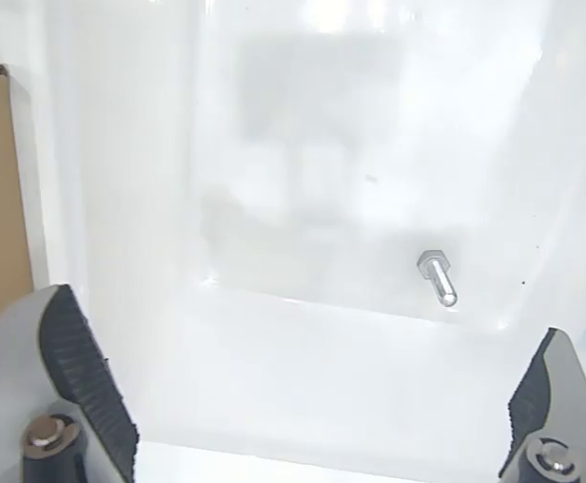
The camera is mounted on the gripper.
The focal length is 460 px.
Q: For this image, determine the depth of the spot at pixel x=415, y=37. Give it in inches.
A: 7.6 inches
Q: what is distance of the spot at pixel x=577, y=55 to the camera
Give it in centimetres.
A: 18.8 centimetres
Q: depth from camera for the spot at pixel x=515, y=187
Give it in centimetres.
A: 20.8 centimetres
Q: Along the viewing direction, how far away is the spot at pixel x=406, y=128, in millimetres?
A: 204 millimetres
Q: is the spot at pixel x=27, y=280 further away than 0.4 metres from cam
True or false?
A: false
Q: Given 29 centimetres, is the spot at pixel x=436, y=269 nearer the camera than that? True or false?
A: true
